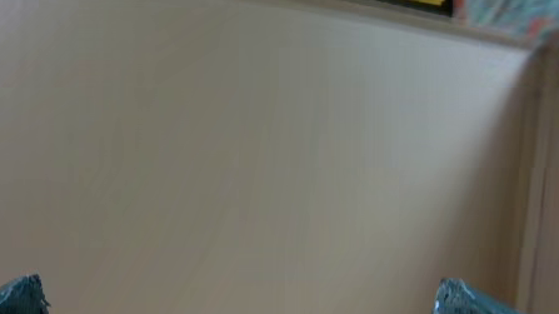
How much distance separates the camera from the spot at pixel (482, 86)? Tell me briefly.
Its depth is about 957 millimetres.

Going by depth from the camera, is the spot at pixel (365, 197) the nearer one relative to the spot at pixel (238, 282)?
No.

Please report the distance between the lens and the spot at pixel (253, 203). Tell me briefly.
It's 719 millimetres away.

